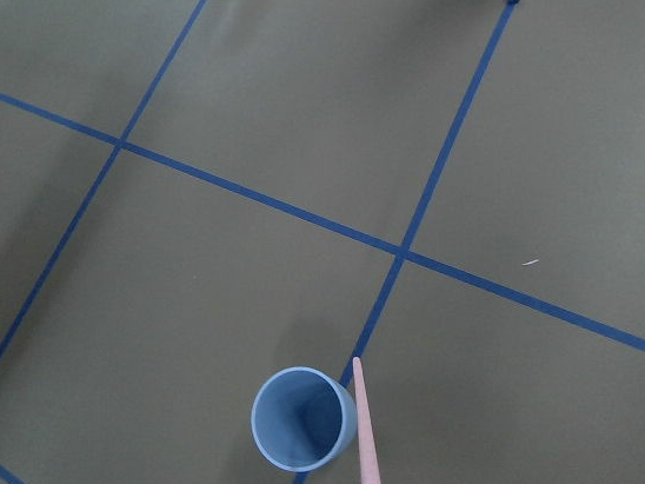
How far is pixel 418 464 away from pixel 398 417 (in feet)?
0.14

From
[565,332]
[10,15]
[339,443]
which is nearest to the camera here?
[339,443]

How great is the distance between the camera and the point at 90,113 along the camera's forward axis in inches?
29.27

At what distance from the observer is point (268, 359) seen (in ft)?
1.84

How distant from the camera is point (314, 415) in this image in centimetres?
53.1

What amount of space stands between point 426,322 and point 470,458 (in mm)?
127

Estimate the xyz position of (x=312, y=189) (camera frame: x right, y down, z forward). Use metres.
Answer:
(-0.011, -0.059, 0.607)

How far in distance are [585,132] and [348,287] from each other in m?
0.29

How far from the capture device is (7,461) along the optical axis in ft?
1.99

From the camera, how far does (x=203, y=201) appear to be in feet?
2.10

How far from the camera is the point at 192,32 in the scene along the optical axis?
0.74 m

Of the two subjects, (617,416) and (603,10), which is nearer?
(617,416)

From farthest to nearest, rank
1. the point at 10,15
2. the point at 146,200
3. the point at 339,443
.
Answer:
the point at 10,15
the point at 146,200
the point at 339,443

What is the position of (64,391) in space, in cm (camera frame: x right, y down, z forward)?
(-28.9, 16.7, 61.5)

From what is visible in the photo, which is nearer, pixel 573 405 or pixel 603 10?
pixel 573 405

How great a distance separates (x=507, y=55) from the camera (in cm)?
59.1

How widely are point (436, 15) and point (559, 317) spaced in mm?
370

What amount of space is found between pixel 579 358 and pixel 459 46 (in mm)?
358

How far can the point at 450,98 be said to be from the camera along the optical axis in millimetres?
594

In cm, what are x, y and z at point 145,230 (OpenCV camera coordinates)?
(-21.0, -1.4, 65.1)

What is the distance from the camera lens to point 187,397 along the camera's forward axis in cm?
57.2

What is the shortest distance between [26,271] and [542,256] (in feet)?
1.97

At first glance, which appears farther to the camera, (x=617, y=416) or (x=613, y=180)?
(x=613, y=180)
